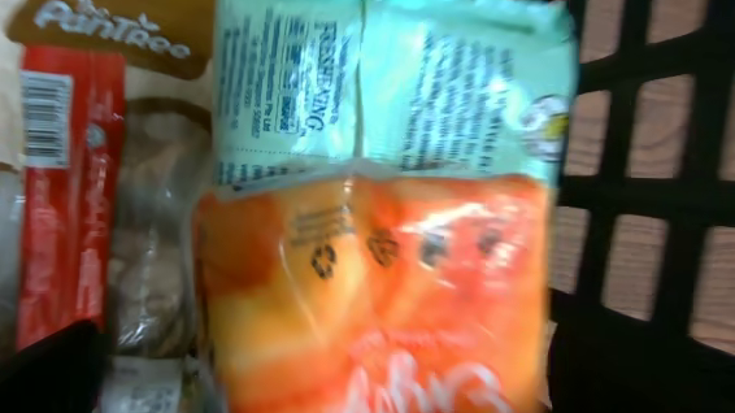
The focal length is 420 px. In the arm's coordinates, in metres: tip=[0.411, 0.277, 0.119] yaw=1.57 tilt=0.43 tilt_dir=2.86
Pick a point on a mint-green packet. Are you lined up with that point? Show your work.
Mint-green packet: pixel (398, 78)
Spot straight below the gripper: (316, 344)
Error right in the image ≈ 0.012 m
Error up in the image ≈ 0.057 m
Image right, in the arm's axes = (cos(yaw), sin(yaw)) = (cos(1.57), sin(1.57)) = (0.001, 1.000)
Image up, in the arm's axes = (-sin(yaw), cos(yaw)) = (-1.000, 0.001)
Move = error right · image right + error up · image up = 0.012 · (0.001, 1.000) + 0.057 · (-1.000, 0.001) = (-0.057, 0.012) m
Goal = tip + move = (0.411, 0.277) + (-0.057, 0.012) = (0.354, 0.289) m
Distance to move = √((-0.057)² + 0.012²) = 0.058 m
Lined up (within 0.02 m)? 0.058 ≥ 0.02, so no
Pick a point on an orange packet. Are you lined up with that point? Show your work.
Orange packet: pixel (385, 299)
Spot straight below the gripper: (316, 344)
Error right in the image ≈ 0.007 m
Error up in the image ≈ 0.019 m
Image right, in the arm's axes = (cos(yaw), sin(yaw)) = (cos(1.57), sin(1.57)) = (0.001, 1.000)
Image up, in the arm's axes = (-sin(yaw), cos(yaw)) = (-1.000, 0.001)
Move = error right · image right + error up · image up = 0.007 · (0.001, 1.000) + 0.019 · (-1.000, 0.001) = (-0.019, 0.007) m
Goal = tip + move = (0.411, 0.277) + (-0.019, 0.007) = (0.392, 0.284) m
Distance to move = √((-0.019)² + 0.007²) = 0.02025 m
Lined up (within 0.02 m)? 0.02025 ≥ 0.02, so no
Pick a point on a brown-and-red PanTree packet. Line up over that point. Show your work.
Brown-and-red PanTree packet: pixel (74, 155)
Spot straight below the gripper: (316, 344)
Error right in the image ≈ -0.078 m
Error up in the image ≈ 0.045 m
Image right, in the arm's axes = (cos(yaw), sin(yaw)) = (cos(1.57), sin(1.57)) = (0.001, 1.000)
Image up, in the arm's axes = (-sin(yaw), cos(yaw)) = (-1.000, 0.001)
Move = error right · image right + error up · image up = -0.078 · (0.001, 1.000) + 0.045 · (-1.000, 0.001) = (-0.045, -0.078) m
Goal = tip + move = (0.411, 0.277) + (-0.045, -0.078) = (0.366, 0.199) m
Distance to move = √((-0.045)² + (-0.078)²) = 0.090 m
Lined up before moving (within 0.02 m)? 0.090 ≥ 0.02, so no
